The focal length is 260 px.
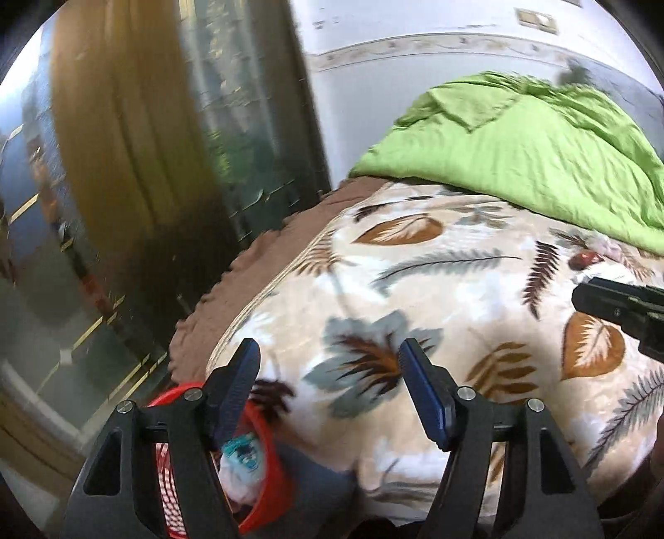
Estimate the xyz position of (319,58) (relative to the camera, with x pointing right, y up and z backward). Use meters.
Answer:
(-0.052, 1.002, -0.858)

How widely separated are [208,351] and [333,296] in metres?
0.200

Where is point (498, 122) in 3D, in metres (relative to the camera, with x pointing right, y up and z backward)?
(0.461, 0.422, -0.492)

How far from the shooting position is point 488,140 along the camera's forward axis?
506mm

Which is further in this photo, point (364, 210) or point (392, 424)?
point (364, 210)

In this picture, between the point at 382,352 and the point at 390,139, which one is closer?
the point at 382,352

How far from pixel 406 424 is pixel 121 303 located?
0.688 metres

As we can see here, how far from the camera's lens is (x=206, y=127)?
608 millimetres

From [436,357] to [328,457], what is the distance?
154 millimetres

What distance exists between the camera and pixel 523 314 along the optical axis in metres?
0.252

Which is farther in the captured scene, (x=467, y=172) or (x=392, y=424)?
(x=467, y=172)

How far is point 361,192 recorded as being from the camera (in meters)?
0.643

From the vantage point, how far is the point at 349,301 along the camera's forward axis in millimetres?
327

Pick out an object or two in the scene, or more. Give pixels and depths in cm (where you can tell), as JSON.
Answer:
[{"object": "green quilt", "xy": [518, 153], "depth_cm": 46.6}, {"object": "red mesh basket", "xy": [270, 473]}, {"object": "white wall", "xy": [394, 83], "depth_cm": 80.7}, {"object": "teal-and-white packet", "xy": [245, 454], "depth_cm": 25.2}, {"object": "brown underlay", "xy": [257, 270], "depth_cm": 43.7}]

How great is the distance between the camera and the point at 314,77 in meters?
0.889

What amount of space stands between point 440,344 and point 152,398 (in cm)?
79.9

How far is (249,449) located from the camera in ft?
0.849

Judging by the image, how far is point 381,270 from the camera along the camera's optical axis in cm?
37.4
